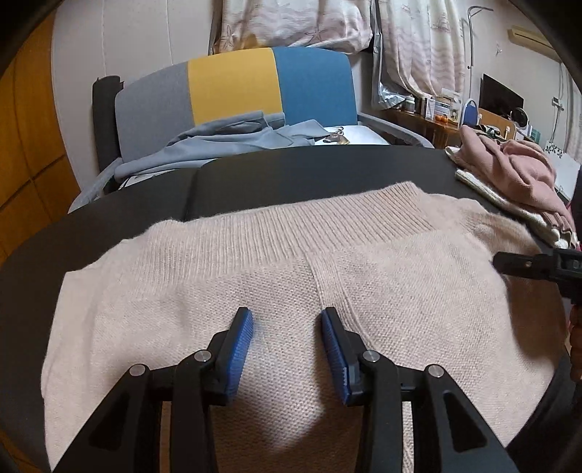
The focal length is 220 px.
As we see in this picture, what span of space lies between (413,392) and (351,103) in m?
1.147

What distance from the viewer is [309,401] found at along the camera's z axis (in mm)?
93

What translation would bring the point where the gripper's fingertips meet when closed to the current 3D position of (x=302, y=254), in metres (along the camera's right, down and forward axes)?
(0.013, -0.034, 0.041)

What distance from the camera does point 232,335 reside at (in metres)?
0.098

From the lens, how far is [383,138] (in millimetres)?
784

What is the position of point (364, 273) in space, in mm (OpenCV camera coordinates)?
(56, 14, 154)

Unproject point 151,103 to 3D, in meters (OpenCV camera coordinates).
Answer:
(-0.573, -0.643, 0.661)

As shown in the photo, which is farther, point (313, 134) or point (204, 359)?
point (313, 134)

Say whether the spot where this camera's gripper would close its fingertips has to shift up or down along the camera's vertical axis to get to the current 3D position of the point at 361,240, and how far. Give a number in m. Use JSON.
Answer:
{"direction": "up", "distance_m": 0.046}

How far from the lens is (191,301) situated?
0.146 meters

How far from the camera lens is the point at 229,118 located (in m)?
0.712

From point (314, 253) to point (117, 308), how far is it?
169 mm

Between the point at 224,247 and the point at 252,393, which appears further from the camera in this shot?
the point at 224,247

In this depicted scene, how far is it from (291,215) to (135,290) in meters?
0.158

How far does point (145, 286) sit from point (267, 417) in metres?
0.139

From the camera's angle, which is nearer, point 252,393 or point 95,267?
point 252,393

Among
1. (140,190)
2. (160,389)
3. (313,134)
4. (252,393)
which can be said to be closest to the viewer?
(160,389)

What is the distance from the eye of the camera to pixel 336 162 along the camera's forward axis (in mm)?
375

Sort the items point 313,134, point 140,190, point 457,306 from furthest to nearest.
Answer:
point 313,134, point 140,190, point 457,306

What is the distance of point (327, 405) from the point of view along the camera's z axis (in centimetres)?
9.1

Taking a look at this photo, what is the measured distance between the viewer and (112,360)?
0.103 metres

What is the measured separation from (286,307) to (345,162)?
0.329 meters

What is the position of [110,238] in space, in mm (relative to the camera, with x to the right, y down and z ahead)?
(-263, -24, 258)

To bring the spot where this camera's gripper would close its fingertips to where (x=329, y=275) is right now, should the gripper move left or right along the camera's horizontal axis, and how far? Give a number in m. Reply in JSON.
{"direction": "right", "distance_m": 0.031}

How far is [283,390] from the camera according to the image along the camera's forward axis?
3.88 inches

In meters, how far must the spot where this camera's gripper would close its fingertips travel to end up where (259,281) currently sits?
0.035

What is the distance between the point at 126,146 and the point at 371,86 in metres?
1.359
